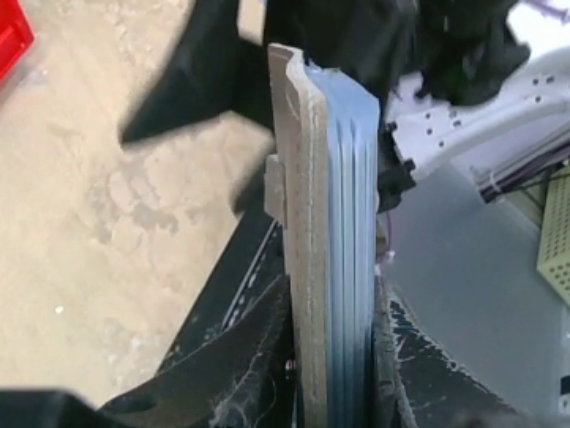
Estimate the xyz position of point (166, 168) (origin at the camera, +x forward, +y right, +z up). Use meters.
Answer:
(0.657, -0.120, 0.048)

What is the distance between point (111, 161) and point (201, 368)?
564 mm

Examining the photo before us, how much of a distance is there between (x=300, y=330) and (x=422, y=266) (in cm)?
74.1

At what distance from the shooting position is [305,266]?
0.104 metres

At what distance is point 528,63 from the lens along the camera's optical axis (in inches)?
17.72

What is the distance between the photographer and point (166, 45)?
0.737m

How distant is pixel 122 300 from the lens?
57.4 centimetres

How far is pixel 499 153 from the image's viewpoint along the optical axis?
96.8 cm

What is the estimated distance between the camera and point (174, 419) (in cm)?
6.9

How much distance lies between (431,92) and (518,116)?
0.218m

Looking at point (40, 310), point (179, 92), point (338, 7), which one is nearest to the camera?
point (338, 7)

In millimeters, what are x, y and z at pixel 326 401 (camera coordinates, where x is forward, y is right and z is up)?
(102, 7, -31)

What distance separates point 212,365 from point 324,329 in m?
0.020

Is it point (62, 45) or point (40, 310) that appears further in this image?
point (62, 45)

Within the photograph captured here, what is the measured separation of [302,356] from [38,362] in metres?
0.462

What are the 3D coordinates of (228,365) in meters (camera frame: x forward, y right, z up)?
(0.091, -0.008, -0.022)

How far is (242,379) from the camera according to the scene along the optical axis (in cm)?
8.5

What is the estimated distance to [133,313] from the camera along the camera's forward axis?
575mm

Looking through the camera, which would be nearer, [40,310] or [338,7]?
[338,7]

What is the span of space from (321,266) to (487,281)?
33.50 inches

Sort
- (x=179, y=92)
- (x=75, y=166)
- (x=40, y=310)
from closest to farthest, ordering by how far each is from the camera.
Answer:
(x=179, y=92) < (x=40, y=310) < (x=75, y=166)

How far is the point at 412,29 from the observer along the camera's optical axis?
0.284 m

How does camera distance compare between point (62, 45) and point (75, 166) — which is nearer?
point (75, 166)
